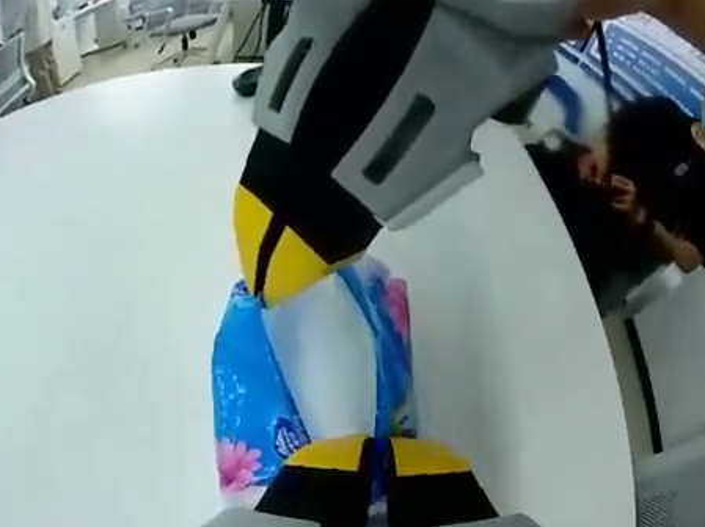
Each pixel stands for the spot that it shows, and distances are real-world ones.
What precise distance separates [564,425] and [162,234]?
0.328m

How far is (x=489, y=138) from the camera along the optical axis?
1.231 feet

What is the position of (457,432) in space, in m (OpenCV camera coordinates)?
(0.061, 0.100, 0.171)

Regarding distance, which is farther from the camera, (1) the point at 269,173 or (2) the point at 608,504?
(2) the point at 608,504

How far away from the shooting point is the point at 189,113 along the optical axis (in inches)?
12.96

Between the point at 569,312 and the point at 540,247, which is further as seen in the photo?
the point at 540,247

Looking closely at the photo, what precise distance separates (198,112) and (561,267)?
1.386 ft

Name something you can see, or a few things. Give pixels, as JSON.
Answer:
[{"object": "soft packet", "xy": [317, 377]}, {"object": "table", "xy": [66, 283]}]

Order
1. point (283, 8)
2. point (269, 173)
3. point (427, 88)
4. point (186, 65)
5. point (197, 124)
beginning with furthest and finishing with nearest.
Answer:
1. point (186, 65)
2. point (283, 8)
3. point (197, 124)
4. point (269, 173)
5. point (427, 88)

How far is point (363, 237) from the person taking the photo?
0.099 meters

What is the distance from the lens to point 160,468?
0.136m

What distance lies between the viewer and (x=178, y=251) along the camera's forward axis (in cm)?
21.9

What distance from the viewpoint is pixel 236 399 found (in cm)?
12.8

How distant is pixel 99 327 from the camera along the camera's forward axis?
0.176 metres

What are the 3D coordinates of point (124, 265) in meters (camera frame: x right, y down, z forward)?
(-0.171, -0.001, 0.206)

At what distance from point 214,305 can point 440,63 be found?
18.8 centimetres

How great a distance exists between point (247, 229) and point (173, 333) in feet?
0.379

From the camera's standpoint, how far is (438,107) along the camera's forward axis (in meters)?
0.071
